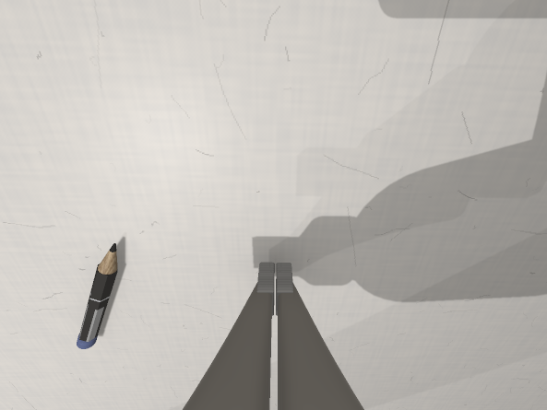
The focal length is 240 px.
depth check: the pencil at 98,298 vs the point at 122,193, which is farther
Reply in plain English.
Given the pencil at 98,298 and the point at 122,193, the farther one from the lens is the pencil at 98,298.

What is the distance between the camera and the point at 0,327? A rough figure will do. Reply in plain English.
The depth of the point at 0,327 is 171 millimeters.

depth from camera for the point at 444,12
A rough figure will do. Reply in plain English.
The camera is separated from the point at 444,12 by 85 millimeters.

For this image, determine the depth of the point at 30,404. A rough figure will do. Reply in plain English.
Relative to the camera, the point at 30,404 sits at a depth of 221 millimeters.

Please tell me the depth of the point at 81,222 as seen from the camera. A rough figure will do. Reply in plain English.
The distance from the camera to the point at 81,222 comes out to 130 millimeters.

